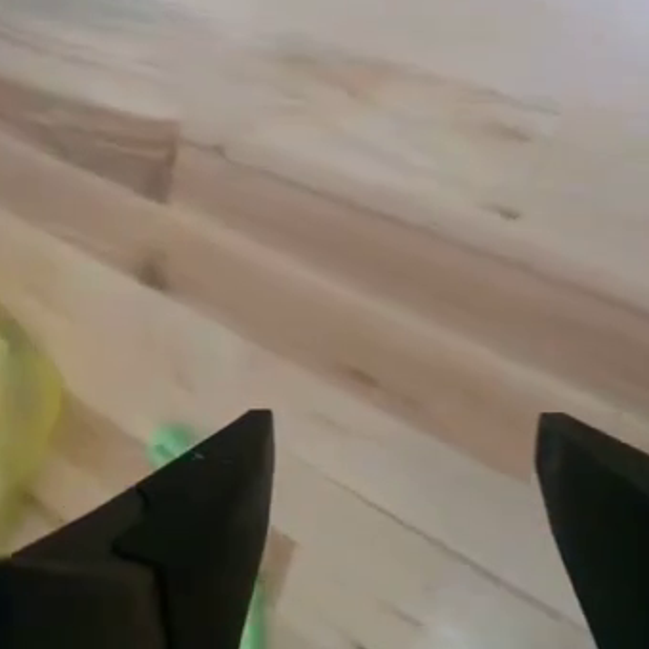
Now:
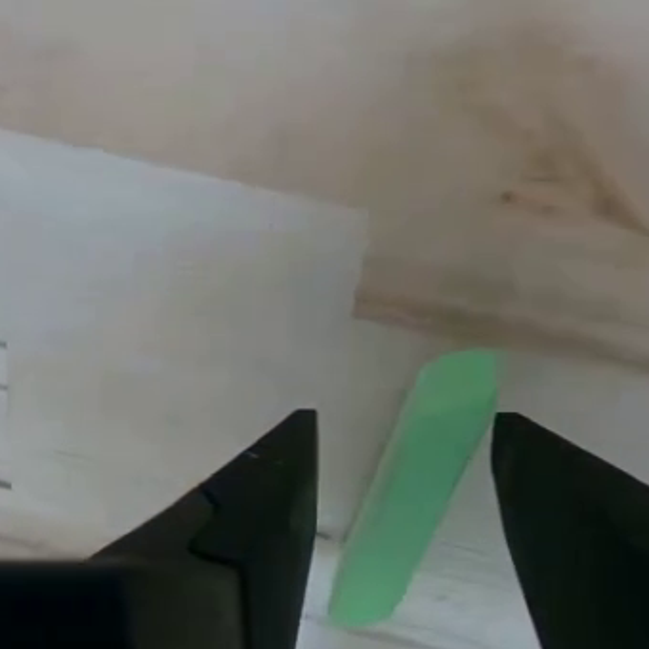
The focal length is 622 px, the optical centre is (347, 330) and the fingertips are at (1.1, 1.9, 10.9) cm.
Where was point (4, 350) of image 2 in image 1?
[556, 118]
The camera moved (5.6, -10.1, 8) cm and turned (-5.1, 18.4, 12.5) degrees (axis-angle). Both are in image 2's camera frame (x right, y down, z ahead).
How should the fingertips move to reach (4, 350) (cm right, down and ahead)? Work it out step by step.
Match in image 1: (556, 118)
Lens distortion: small
Corrected for the turn = (556, 118) rotated by (5.1, -18.4, -12.5) degrees = (298, 46)
Disparity in y = 46 − 350 = -304 px
Pixels from centre = 46 − 330 = -284 px
Depth = (focal length × move down − pixels from centre × move ahead) ÷ disparity = (622 × (-10.1) − (-284) × 8) ÷ (-304) = (-6282.2 − (-2272)) ÷ (-304) = -4010.2 ÷ (-304) = 13.2 cm
Right of the camera = (x − centre x) × depth ÷ focal length = (4 − 347) × 13.2 ÷ 622 = -7.3 cm
Down from the camera = (y − centre y) × depth ÷ focal length = (350 − 330) × 13.2 ÷ 622 = 0.4 cm
From the fingertips = (right, down, depth) − fingertips = (-7.3, 0.4, 13.2) − (1.1, 1.9, 10.9) = (-8.4, -1.5, 2.3) cm
If I closed now, would that point be between the fingertips? no
